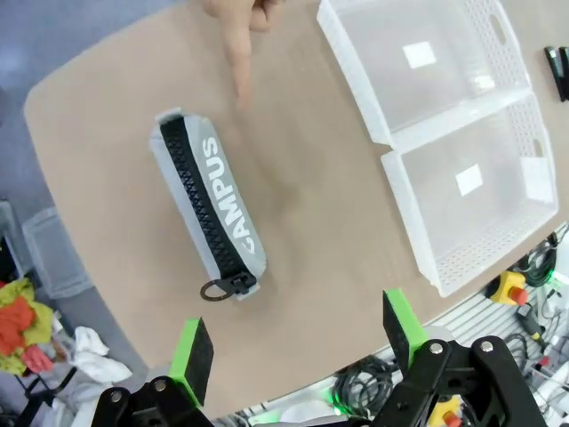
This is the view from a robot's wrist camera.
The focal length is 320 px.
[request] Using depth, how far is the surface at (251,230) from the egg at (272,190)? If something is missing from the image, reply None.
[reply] None
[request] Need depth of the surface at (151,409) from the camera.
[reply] 86 mm
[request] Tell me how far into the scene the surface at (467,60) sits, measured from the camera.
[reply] 441 mm
